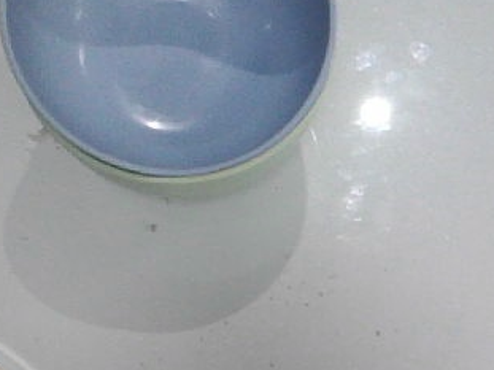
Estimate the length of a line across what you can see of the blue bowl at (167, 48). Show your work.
Actual size ≈ 13.3 cm
Opposite edges: (7, 53), (328, 53)
Size in the image = 328 - 7 = 321 px
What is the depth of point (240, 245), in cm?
37.4
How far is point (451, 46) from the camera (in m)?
0.42
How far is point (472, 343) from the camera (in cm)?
36.1
